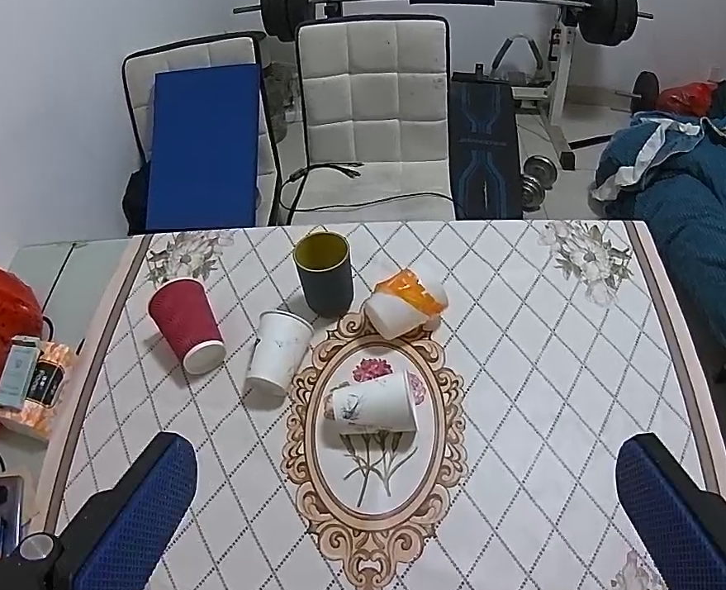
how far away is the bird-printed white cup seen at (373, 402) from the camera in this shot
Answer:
The camera is 0.56 m from the bird-printed white cup seen at (373, 402).
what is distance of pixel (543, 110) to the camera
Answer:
I'd estimate 2.36 m.
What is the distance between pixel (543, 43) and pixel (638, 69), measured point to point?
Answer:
roughly 0.58 m
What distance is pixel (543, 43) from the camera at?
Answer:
2.17 m from the camera.
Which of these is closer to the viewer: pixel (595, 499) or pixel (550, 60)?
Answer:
Looks like pixel (595, 499).
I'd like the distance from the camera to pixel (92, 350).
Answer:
Close to 0.71 m.
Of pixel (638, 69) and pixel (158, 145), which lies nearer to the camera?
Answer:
Pixel (158, 145) is closer to the camera.
